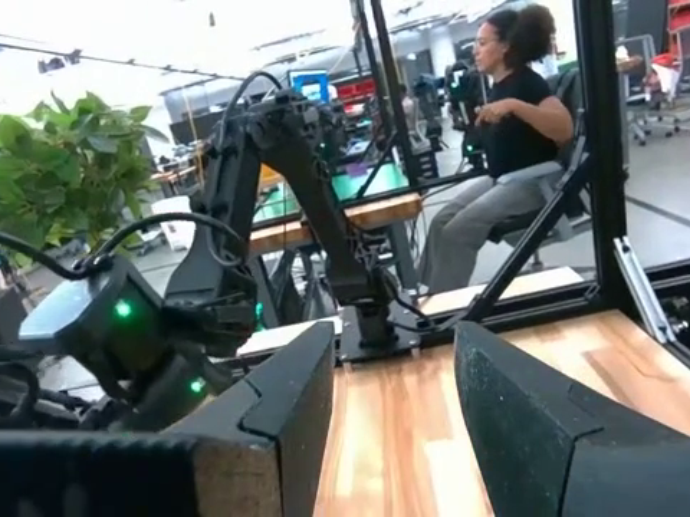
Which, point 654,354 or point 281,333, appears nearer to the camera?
point 654,354

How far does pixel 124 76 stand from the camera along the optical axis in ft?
13.14

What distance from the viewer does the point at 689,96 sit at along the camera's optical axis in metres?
5.01

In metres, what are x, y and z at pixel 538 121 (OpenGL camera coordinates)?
(0.808, 0.573, -1.918)

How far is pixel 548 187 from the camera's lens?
6.505ft

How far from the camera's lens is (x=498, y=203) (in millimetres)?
2053

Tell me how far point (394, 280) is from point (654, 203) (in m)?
3.45

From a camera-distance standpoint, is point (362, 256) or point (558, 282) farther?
point (558, 282)

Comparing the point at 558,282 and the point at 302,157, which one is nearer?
the point at 302,157

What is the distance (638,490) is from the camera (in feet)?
0.15

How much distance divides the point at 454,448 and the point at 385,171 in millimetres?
1653

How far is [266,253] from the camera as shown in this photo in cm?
197.4

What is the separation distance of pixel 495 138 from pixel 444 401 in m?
1.68

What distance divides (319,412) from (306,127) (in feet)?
1.56

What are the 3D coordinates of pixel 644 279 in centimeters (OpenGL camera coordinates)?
(40.6, -2.8, -61.4)

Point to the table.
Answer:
[557, 371]

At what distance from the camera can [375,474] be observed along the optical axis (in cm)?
49.8

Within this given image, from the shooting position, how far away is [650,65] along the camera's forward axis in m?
4.99
